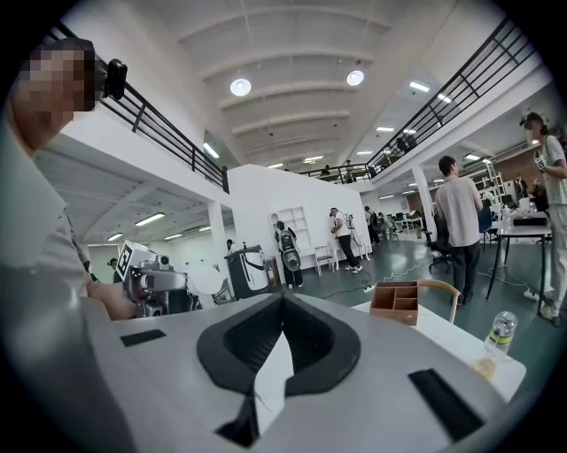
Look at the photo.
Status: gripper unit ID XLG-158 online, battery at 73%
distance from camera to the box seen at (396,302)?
0.39 metres

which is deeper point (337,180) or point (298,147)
point (298,147)

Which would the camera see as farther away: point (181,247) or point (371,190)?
point (181,247)

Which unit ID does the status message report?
The status message reports unit ID XLG-158.

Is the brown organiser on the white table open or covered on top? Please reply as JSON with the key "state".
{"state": "open"}

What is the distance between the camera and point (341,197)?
3.64 metres

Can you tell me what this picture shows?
A wide fisheye view of a big white workshop with an arched ceiling and railed upper level, where several people stand among tables and equipment, with a dark gripper in the foreground.

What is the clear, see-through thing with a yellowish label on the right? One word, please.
Bottle

